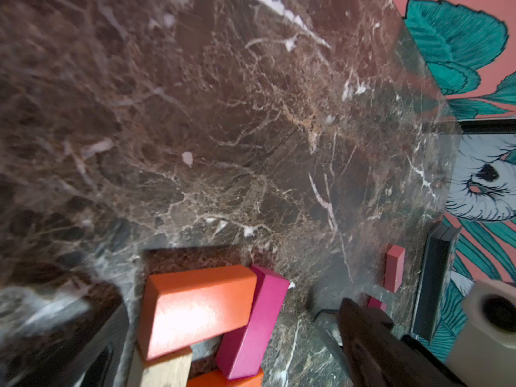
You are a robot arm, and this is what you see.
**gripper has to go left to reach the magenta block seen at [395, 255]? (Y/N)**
N

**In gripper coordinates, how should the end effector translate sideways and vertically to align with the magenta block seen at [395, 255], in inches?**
Right 9.5 inches / down 5.4 inches

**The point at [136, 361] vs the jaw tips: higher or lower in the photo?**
Lower

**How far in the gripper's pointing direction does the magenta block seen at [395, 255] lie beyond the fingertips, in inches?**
Around 7.0 inches

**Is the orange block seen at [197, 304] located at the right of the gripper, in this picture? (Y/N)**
N

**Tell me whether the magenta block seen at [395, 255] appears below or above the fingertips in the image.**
Above

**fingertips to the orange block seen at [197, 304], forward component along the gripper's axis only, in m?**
Around 0.007 metres

